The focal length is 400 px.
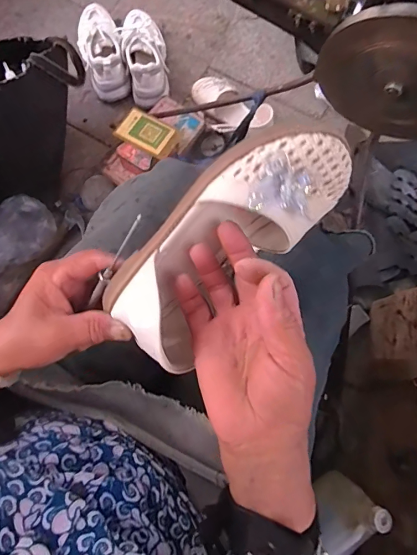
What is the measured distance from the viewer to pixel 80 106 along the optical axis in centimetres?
82.9

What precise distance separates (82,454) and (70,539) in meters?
0.06

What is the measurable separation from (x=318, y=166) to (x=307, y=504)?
211 mm

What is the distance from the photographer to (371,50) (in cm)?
38.1

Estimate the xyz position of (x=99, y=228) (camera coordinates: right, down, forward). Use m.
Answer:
(-0.111, -0.051, 0.387)

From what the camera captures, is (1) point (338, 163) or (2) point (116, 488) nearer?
(1) point (338, 163)

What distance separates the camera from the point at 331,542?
593 millimetres

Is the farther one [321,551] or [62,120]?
[62,120]

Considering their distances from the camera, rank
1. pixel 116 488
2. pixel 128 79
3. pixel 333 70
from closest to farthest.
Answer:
pixel 116 488 → pixel 333 70 → pixel 128 79

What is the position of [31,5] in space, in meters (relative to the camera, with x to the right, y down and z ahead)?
(-0.428, -0.656, 0.872)

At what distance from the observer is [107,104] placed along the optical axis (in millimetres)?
830

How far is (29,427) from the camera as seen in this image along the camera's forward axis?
0.33 meters

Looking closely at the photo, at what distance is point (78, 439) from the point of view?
0.32m

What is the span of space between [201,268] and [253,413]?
0.330ft

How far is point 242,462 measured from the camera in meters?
0.26

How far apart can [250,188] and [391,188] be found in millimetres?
673

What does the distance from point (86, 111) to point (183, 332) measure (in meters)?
0.70

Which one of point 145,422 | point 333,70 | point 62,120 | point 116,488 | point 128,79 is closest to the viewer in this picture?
point 116,488

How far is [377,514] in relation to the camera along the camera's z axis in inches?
22.29

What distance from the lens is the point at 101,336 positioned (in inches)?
11.31

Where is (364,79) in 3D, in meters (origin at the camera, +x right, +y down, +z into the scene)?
(0.161, -0.208, 0.416)

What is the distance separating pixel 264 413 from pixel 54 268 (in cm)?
17.6

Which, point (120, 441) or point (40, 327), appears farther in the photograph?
point (120, 441)
